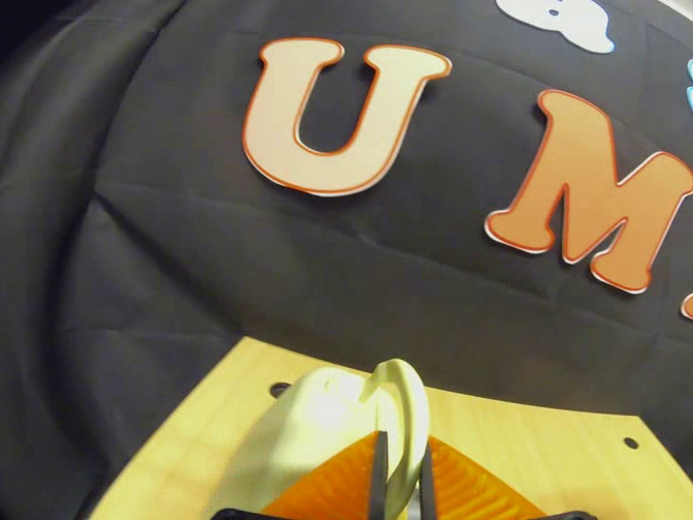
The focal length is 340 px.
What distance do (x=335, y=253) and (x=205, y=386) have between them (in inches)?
14.85

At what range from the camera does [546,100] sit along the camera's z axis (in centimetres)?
41.3

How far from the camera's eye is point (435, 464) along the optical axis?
100 mm

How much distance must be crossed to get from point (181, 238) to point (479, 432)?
763 mm

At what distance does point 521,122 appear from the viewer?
17.36 inches

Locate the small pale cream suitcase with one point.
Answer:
[307, 434]

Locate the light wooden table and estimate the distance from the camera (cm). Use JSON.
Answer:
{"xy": [541, 444], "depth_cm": 49.6}

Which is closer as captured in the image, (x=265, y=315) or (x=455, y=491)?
(x=455, y=491)

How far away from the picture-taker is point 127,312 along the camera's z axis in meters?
0.68

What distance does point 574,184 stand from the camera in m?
0.45

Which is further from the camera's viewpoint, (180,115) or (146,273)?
(146,273)

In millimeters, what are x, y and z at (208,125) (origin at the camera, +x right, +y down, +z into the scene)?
(-275, -294, 549)

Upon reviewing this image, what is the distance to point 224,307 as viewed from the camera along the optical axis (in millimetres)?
705

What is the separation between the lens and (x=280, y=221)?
59.3cm

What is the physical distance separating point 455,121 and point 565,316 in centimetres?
46.5

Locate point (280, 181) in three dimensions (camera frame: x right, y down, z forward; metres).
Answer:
(-0.119, -0.157, 0.563)

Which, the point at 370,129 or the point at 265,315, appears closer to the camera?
the point at 370,129

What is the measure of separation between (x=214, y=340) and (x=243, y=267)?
0.26 metres

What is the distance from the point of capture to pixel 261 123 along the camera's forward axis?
21.00 inches
